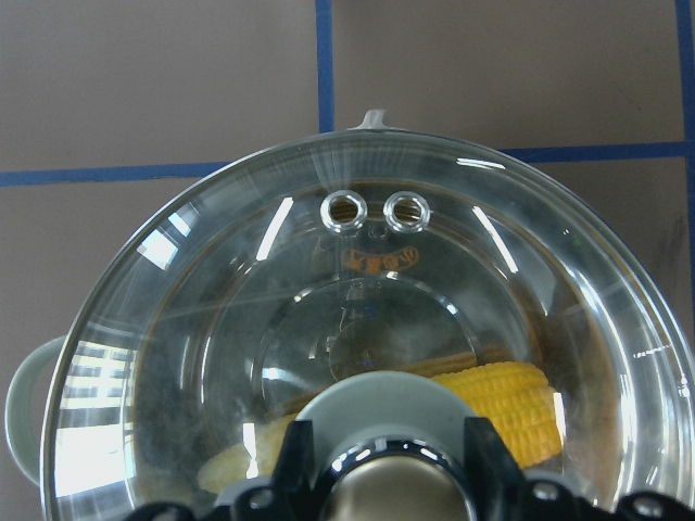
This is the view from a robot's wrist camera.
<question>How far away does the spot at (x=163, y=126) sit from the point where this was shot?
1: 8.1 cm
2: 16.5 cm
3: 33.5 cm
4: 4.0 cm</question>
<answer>3</answer>
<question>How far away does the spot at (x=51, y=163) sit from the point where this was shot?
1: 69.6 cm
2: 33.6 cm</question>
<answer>2</answer>
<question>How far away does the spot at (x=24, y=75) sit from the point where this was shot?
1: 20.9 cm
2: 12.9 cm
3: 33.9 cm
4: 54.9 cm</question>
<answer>3</answer>
